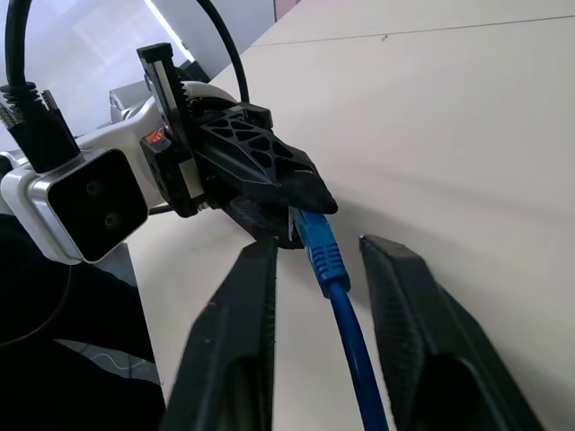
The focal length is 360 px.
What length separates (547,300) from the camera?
14.9 centimetres

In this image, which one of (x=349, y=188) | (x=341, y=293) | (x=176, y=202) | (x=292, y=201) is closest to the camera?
(x=341, y=293)

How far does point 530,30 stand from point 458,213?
173 mm

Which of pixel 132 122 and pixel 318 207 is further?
pixel 132 122

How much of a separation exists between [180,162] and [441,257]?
0.461ft

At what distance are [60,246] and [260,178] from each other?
9.7 cm

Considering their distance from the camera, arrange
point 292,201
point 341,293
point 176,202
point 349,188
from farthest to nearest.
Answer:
point 349,188, point 176,202, point 292,201, point 341,293

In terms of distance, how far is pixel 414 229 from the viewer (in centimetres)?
20.5

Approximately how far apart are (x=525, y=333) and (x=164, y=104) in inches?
7.08

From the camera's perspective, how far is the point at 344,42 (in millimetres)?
442

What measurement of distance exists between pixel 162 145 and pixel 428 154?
0.17 m

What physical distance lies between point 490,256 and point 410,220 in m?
0.05

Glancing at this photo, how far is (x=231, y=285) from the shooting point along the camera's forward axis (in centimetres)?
7.3

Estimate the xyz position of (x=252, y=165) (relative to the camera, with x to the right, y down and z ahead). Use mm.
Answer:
(-12, -19, 134)

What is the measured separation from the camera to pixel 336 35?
47.5 cm

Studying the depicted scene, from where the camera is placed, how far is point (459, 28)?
31.5 centimetres

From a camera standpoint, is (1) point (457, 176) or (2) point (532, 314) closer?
(2) point (532, 314)

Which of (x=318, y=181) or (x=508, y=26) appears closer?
(x=318, y=181)

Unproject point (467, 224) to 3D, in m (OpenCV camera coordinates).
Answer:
(0.099, 0.005, 0.189)

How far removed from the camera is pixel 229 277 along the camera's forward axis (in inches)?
3.00

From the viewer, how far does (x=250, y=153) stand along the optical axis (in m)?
0.14

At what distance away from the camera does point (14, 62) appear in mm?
133

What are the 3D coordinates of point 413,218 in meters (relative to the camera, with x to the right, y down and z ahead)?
(0.077, 0.002, 0.210)
